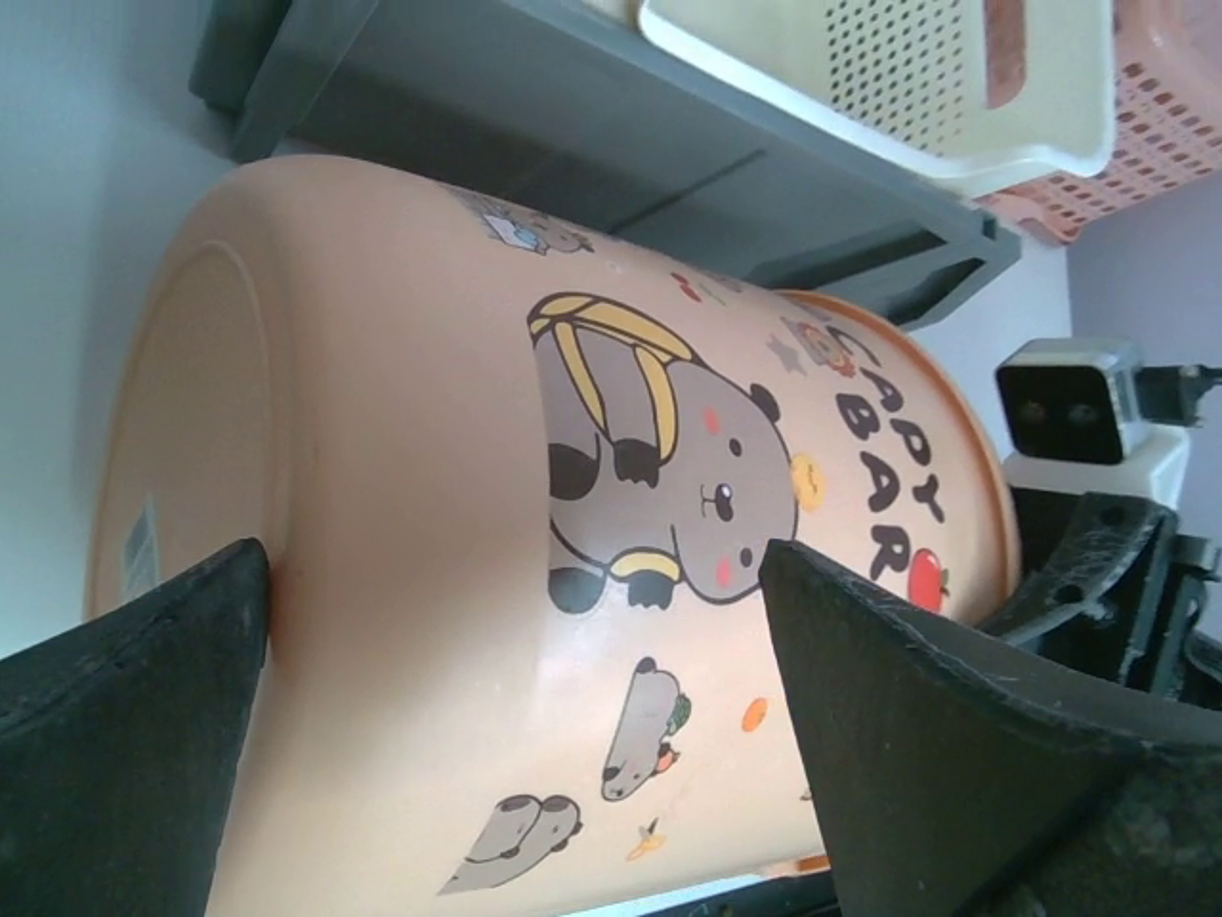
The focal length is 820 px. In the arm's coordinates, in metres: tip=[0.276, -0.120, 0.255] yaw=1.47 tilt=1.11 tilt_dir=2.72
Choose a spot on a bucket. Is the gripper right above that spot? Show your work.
Bucket: pixel (512, 421)
Spot straight below the gripper: (519, 560)
Error right in the picture ≈ 0.000 m
Error up in the picture ≈ 0.026 m
Picture right, in the arm's axes = (cos(yaw), sin(yaw)) = (cos(1.47), sin(1.47)) = (0.101, 0.995)
Picture up, in the arm's axes = (-sin(yaw), cos(yaw)) = (-0.995, 0.101)
Move = error right × picture right + error up × picture up = 0.000 × (0.101, 0.995) + 0.026 × (-0.995, 0.101) = (-0.026, 0.003) m
New position = tip + move = (0.276, -0.120) + (-0.026, 0.003) = (0.250, -0.117) m
Length of the move = √((-0.026)² + 0.003²) = 0.026 m
Lined up (within 0.02 m)? 0.026 ≥ 0.02, so no
